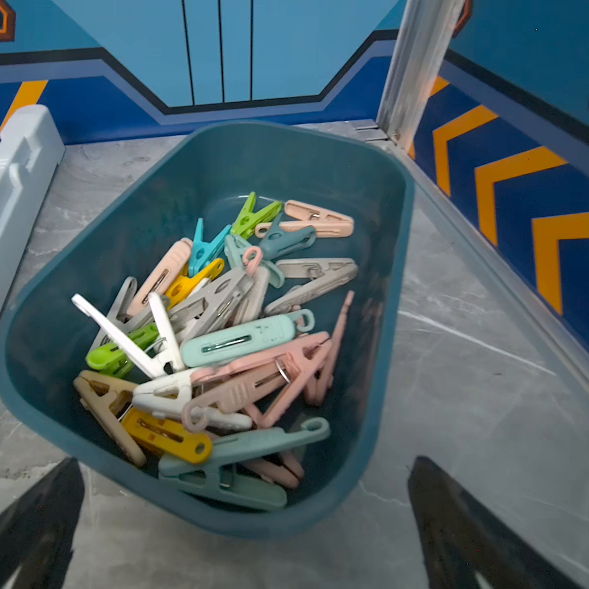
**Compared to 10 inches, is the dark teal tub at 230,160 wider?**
no

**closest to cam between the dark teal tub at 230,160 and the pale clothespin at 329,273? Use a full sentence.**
Between the dark teal tub at 230,160 and the pale clothespin at 329,273, the one more in the foreground is the pale clothespin.

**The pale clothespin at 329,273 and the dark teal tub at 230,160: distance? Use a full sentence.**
The segment joining the pale clothespin at 329,273 and the dark teal tub at 230,160 has a length of 5.1 inches.

